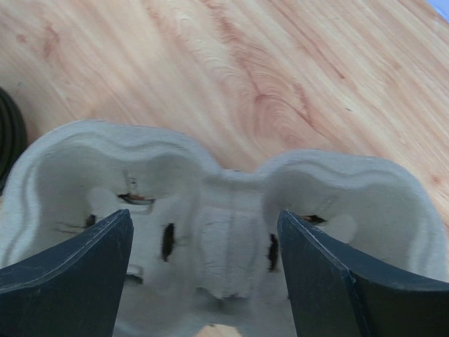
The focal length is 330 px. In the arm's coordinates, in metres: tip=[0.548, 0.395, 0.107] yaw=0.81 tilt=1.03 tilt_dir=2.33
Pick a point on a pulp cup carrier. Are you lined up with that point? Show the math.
Pulp cup carrier: at (349, 190)
Where the gripper would land if it went straight down: (202, 220)
Offset right in the picture: about 0.081 m
Offset up in the picture: about 0.016 m
Picture right, in the arm's axes = (cos(yaw), sin(yaw)) = (cos(0.81), sin(0.81)) = (0.689, 0.724)
Picture up, in the arm's axes = (-sin(yaw), cos(yaw)) = (-0.724, 0.689)
Move = offset right * picture right + offset up * picture up = 0.081 * (0.689, 0.724) + 0.016 * (-0.724, 0.689) = (0.044, 0.070) m
Goal = tip + move = (0.548, 0.395) + (0.044, 0.070) = (0.592, 0.465) m
Length of the move = sqrt(0.044^2 + 0.070^2) = 0.083 m
Lined up (within 0.02 m)? 0.083 >= 0.02, so no
